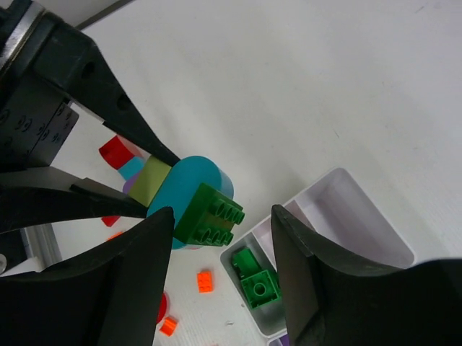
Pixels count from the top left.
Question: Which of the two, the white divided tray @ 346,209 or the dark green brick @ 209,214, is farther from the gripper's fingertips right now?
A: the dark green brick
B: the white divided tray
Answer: B

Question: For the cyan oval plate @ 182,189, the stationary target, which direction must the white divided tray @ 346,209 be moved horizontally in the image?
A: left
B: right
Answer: A

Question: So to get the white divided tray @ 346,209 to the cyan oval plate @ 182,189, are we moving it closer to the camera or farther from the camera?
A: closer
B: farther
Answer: A

